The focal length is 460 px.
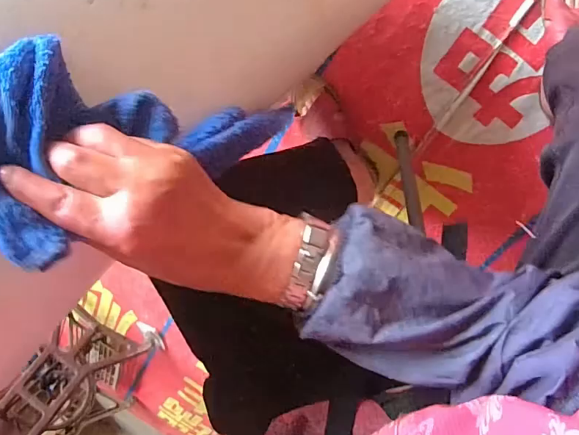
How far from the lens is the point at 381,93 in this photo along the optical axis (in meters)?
0.772

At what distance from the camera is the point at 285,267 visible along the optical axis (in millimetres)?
257

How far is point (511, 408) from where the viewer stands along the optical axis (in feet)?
0.680

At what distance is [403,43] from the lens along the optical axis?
2.340ft

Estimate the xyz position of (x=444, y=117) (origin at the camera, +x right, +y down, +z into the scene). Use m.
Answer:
(0.270, -0.174, 0.749)

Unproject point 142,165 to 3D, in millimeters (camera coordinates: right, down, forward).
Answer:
(-76, -26, 225)

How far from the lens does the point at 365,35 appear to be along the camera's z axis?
0.723 metres

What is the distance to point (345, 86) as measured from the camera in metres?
0.783

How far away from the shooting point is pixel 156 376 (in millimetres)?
1677

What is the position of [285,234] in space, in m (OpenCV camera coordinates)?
(-0.002, 0.010, 0.261)

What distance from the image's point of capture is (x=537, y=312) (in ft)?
0.735

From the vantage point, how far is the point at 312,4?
15.26 inches
